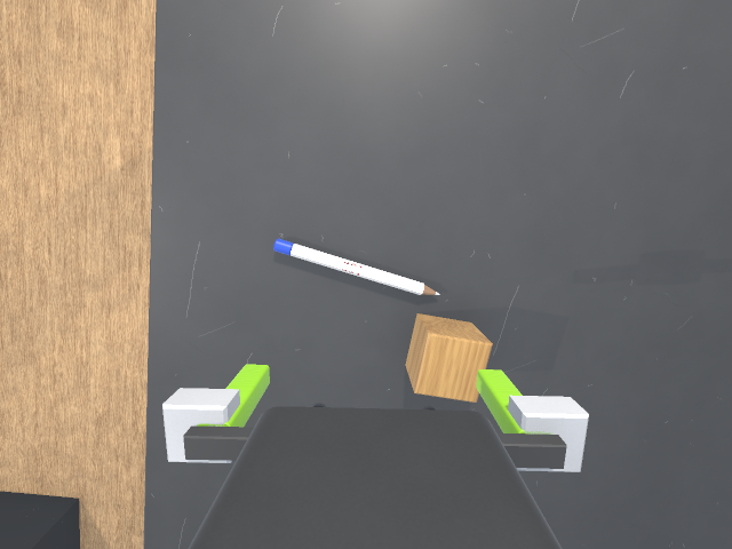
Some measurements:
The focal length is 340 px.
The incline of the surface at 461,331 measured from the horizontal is 90°.
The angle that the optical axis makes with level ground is 78°.
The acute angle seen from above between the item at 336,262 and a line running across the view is 18°.
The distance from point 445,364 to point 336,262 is 113 mm.
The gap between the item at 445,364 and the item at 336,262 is 17 mm.
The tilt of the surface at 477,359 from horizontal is 0°.
